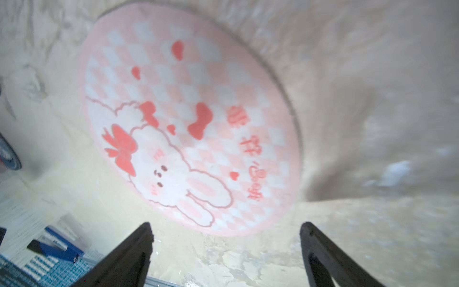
<question>Determine the vertical component, in the gripper camera image, of the pink bunny coaster at pixel 188,119's offset from the gripper's pointing line. Give it in mm.</question>
<answer>up 53 mm</answer>
<question>The pink bunny coaster at pixel 188,119 — how far ahead of the fingertips along the approach axis, in mm?</question>
<answer>39 mm</answer>
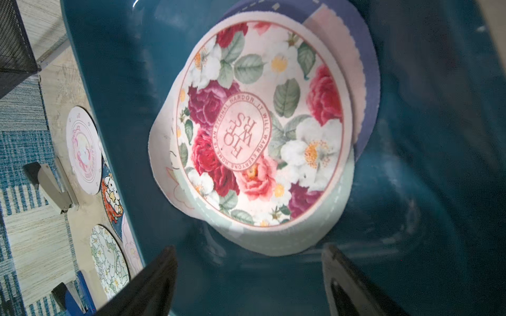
<question>The mint-green coaster at pixel 287,241 — how far ahead of the fingertips along the approach axis, in mm?</question>
<answer>56 mm</answer>
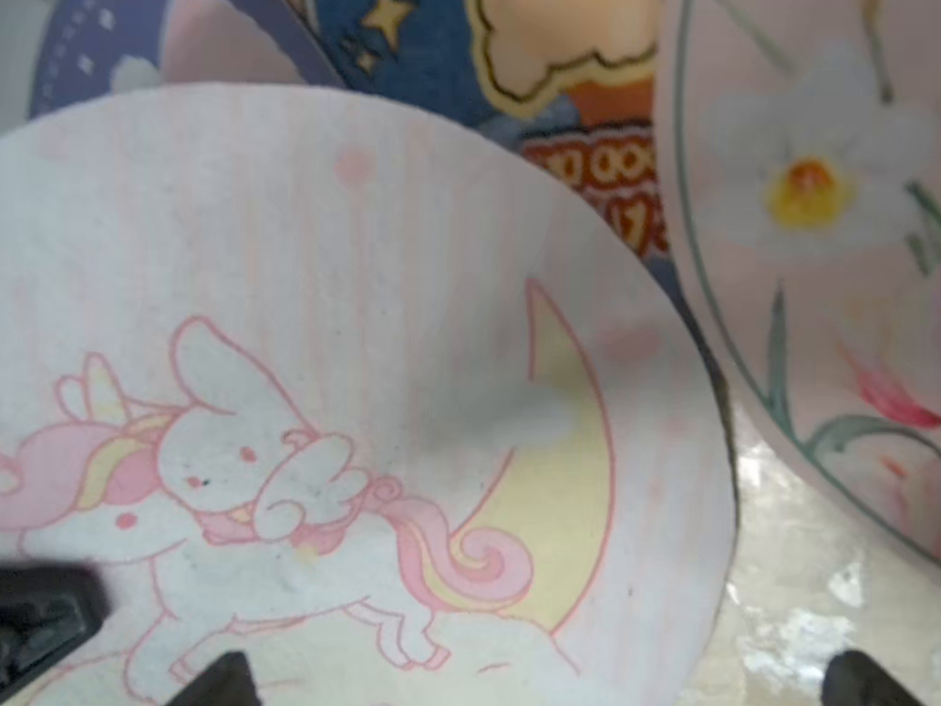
<question>The thin pale-pink round unicorn coaster at pixel 294,421 — how far ahead of the fingertips along the approach axis, in mm?</question>
<answer>47 mm</answer>
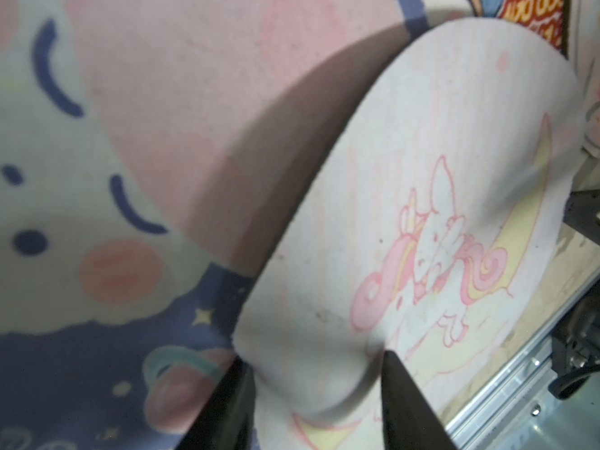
<question>The unicorn coaster at pixel 446,175 — how far ahead of the fingertips along the approach axis, in mm?</question>
<answer>24 mm</answer>
